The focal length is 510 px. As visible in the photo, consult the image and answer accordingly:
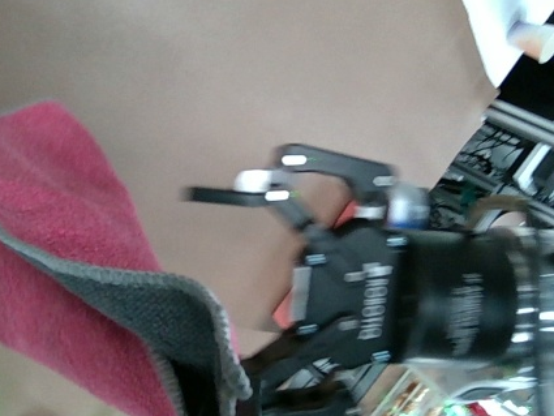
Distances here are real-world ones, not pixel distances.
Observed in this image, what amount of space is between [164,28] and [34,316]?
1.500 feet

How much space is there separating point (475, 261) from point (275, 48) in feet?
1.702

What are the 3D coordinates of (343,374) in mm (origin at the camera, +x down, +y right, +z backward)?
(88, 35, -262)

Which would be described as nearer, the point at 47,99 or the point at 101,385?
the point at 101,385

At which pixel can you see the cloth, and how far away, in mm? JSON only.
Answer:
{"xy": [55, 254], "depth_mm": 156}

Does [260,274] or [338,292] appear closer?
[338,292]

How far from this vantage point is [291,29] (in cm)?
68.7

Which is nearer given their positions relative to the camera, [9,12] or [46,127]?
[46,127]

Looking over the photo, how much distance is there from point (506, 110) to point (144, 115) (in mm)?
920

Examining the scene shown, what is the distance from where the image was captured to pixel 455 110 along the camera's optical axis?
1.135 metres

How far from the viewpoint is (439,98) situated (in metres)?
1.061

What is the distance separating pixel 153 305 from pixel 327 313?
10.2 centimetres

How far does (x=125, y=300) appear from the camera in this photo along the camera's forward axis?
14.4 centimetres

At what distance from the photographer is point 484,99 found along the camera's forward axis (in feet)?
3.961

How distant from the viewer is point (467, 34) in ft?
3.290

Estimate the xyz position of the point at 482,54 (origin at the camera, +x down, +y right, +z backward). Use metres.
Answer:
(-0.322, 0.431, -1.081)

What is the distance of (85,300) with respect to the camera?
155mm

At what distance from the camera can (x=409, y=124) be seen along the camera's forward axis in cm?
103.1
